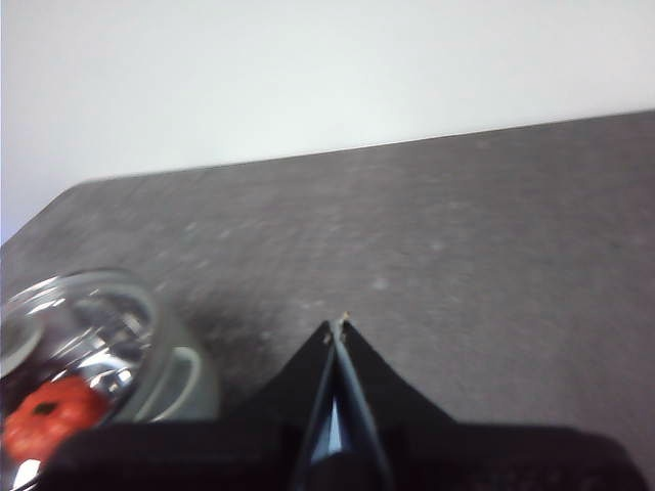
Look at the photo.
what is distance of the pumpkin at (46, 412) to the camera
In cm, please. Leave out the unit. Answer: 37.2
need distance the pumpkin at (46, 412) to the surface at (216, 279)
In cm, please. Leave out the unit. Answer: 27.9
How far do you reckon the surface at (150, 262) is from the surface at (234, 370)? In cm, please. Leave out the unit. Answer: 28.9
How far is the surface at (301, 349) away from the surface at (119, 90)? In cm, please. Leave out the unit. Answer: 89.2
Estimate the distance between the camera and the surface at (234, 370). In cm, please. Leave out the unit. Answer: 49.7
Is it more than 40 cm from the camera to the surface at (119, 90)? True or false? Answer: true
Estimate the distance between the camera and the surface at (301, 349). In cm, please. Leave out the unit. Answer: 10.7
